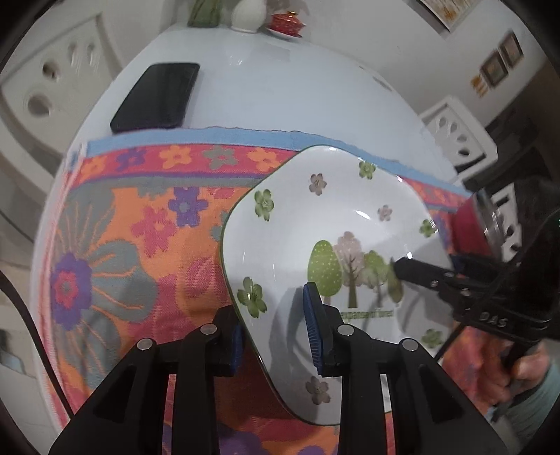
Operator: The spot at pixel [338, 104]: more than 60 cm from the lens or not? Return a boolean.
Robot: False
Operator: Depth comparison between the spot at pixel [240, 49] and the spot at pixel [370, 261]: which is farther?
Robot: Looks like the spot at pixel [240, 49].
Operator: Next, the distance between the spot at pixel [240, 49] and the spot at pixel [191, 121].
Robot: About 28.7 cm, straight-line.
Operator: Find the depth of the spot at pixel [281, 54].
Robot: 35.7 cm.
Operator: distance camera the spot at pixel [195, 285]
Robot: The spot at pixel [195, 285] sits about 11.6 cm away.
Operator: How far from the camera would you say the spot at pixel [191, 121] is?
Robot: The depth is 17.9 cm.
